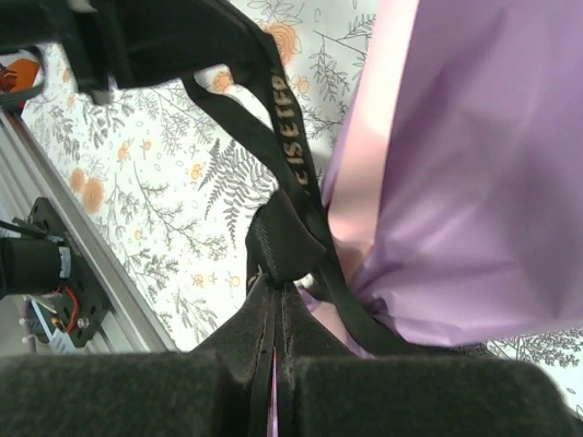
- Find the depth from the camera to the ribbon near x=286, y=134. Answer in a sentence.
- The z-distance from the camera to the ribbon near x=286, y=134 is 244 millimetres.
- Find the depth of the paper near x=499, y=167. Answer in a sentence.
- The z-distance from the camera to the paper near x=499, y=167 is 212 millimetres.
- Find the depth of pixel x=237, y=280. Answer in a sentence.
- The z-distance from the camera to pixel x=237, y=280 is 344 millimetres.
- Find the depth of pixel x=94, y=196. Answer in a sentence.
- The z-distance from the camera to pixel x=94, y=196 is 474 millimetres.
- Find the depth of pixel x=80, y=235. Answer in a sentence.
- The z-distance from the camera to pixel x=80, y=235 is 481 millimetres.
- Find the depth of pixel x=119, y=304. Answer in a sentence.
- The z-distance from the camera to pixel x=119, y=304 is 430 millimetres.
